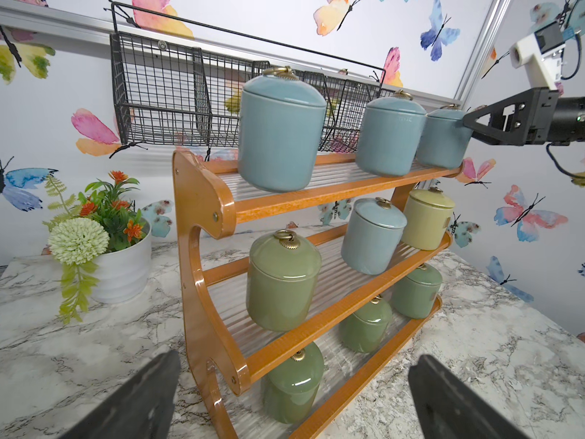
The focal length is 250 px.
Out of the green canister seen at <285, 258> and the yellow canister seen at <429, 207>, the TCP is closer to the green canister.
The TCP must translate sideways to align with the blue canister seen at <283, 105>, by 7mm left.
The blue canister seen at <283, 105> lies ahead of the gripper tips, along the gripper axis, by 144mm.
